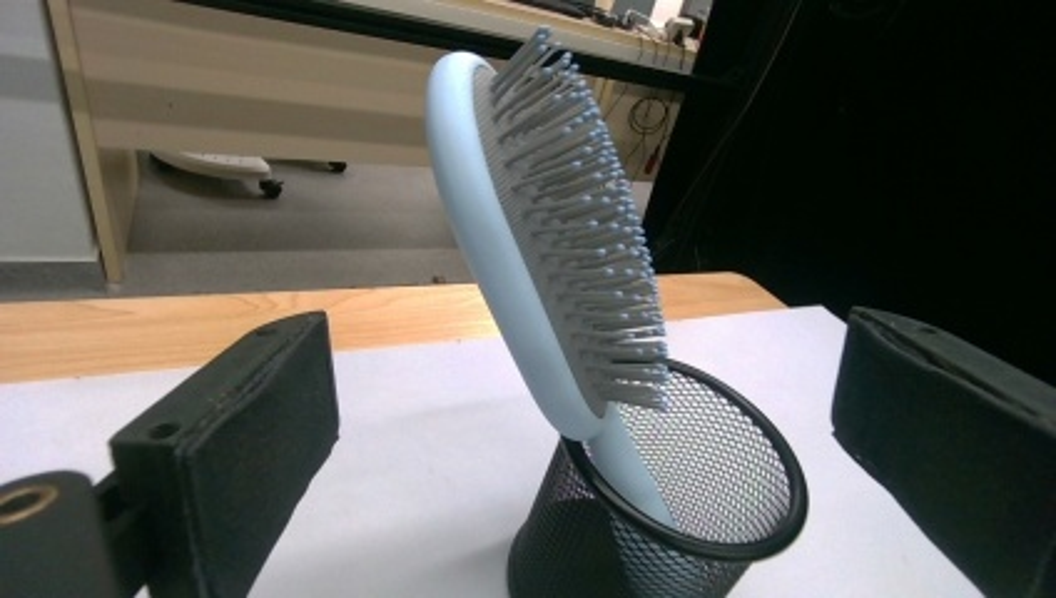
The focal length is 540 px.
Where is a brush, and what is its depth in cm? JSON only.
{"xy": [534, 185], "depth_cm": 12.4}
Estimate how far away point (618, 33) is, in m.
1.37
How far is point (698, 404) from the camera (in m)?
0.22
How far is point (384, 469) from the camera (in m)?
0.26
